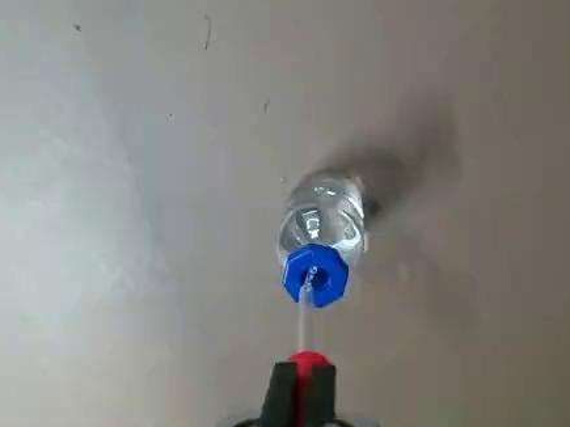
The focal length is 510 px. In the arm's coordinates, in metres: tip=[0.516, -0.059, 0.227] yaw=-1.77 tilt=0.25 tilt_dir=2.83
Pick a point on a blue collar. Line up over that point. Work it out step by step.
Blue collar: at (319, 277)
Spot straight below the gripper: (330, 188)
Gap right in the image ≈ -0.004 m
Gap up in the image ≈ -0.027 m
Image right, in the arm's axes = (cos(yaw), sin(yaw)) = (cos(-1.77), sin(-1.77)) = (-0.198, -0.980)
Image up, in the arm's axes = (-sin(yaw), cos(yaw)) = (0.980, -0.198)
Move = gap right × image right + gap up × image up = -0.004 × (-0.198, -0.980) + (-0.027) × (0.980, -0.198) = (-0.026, 0.009) m
New position = tip + move = (0.516, -0.059) + (-0.026, 0.009) = (0.490, -0.050) m
Length of the move = √((-0.026)² + 0.009²) = 0.028 m
Lined up before the move (within 0.02 m)? 0.028 ≥ 0.02, so no
